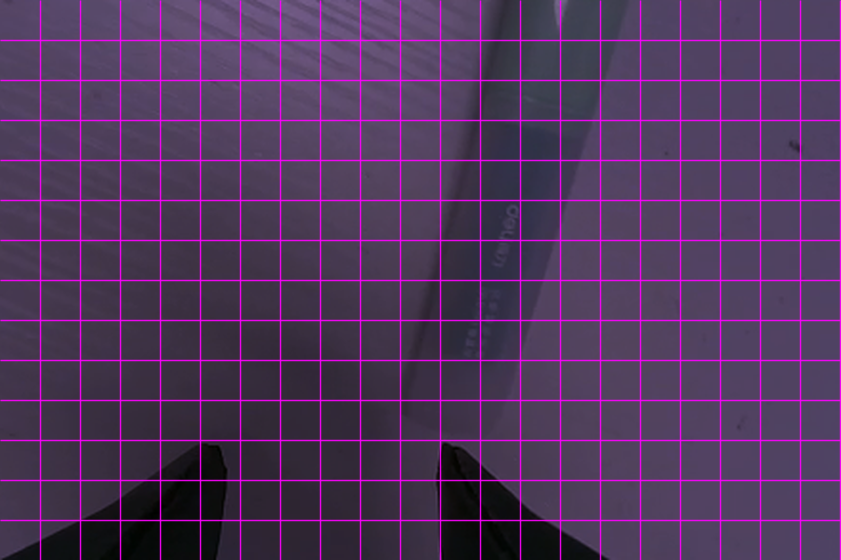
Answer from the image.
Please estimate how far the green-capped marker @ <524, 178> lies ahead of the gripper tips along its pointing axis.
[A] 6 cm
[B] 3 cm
A

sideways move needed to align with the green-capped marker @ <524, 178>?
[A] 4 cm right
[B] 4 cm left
A

